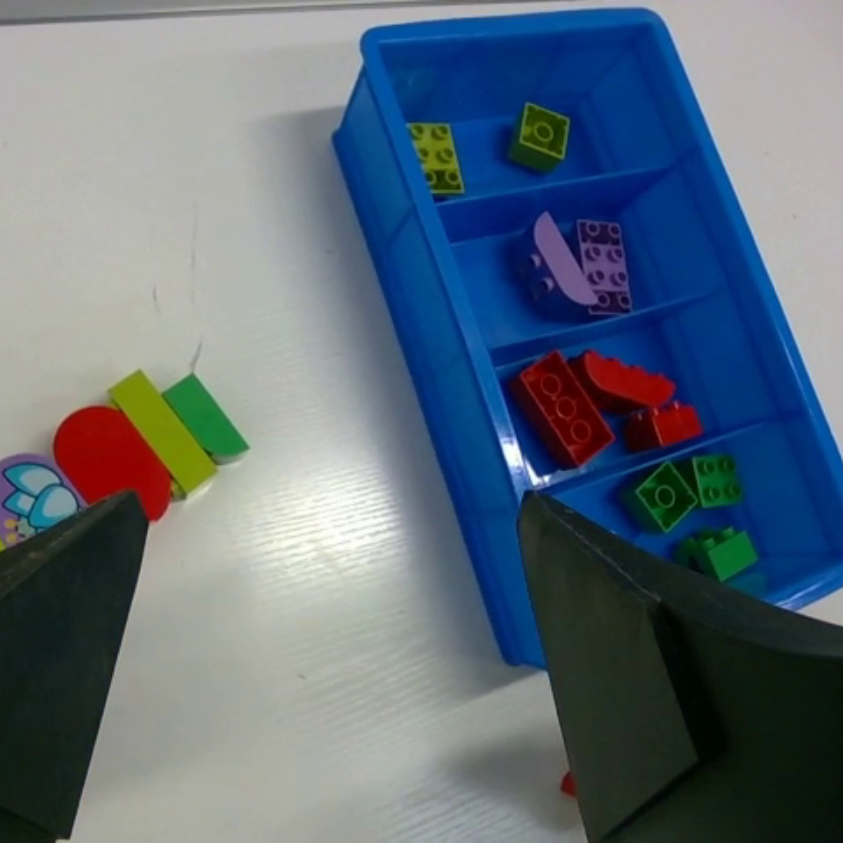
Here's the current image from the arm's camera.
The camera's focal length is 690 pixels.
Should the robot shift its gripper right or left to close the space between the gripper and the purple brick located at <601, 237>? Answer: right
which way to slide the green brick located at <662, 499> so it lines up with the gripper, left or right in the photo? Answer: left
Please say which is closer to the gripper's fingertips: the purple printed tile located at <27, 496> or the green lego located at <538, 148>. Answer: the purple printed tile
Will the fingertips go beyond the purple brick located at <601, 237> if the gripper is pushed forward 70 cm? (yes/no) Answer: yes
